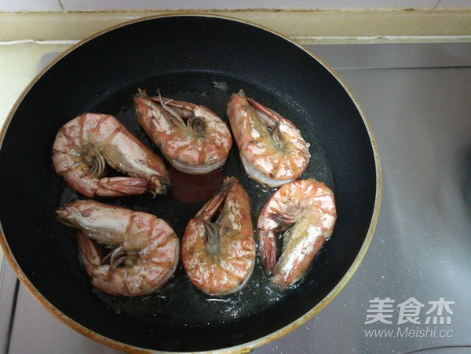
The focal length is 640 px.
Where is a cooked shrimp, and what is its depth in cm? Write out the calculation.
Location: (127, 244)
Opposite edges: (60, 209), (171, 275)
Span in pixels = √((171 - 60)² + (275 - 209)²) = 129 px
Physical span ≈ 9.0 cm
Depth = focal length · physical span / span in pixels = 640 · 9.0 / 129 = 44.7 cm
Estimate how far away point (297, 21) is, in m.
0.549
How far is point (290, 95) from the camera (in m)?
0.518
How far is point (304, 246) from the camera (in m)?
0.451
